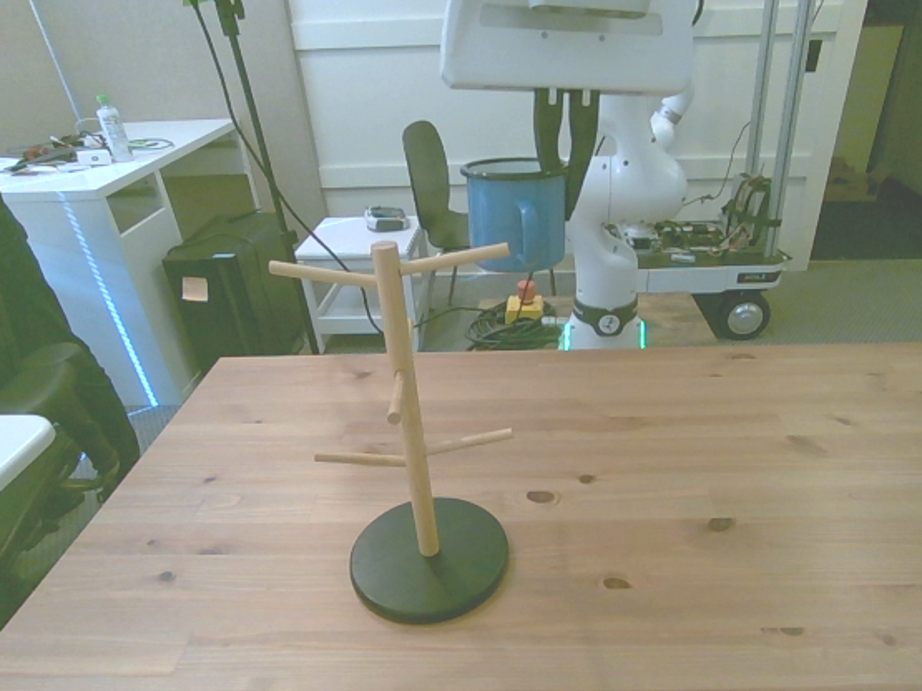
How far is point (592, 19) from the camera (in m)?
0.495
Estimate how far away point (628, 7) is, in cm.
49.4
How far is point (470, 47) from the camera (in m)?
0.486
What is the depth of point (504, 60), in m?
0.492
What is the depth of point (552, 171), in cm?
53.0
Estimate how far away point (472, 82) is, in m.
0.495
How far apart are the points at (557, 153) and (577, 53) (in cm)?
7.2
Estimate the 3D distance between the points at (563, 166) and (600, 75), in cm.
7.2
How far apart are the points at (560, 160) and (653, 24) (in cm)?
12.1
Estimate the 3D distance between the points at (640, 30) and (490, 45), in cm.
11.7
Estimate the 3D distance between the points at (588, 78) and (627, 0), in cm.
6.1
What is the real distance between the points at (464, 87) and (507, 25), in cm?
5.3
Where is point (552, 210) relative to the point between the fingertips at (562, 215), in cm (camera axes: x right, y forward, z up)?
-0.9, -0.5, 0.3
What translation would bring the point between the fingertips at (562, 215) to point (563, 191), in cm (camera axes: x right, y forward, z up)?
0.0, -1.6, 1.5
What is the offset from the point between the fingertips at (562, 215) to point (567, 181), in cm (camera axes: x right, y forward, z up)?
0.3, -1.5, 2.3
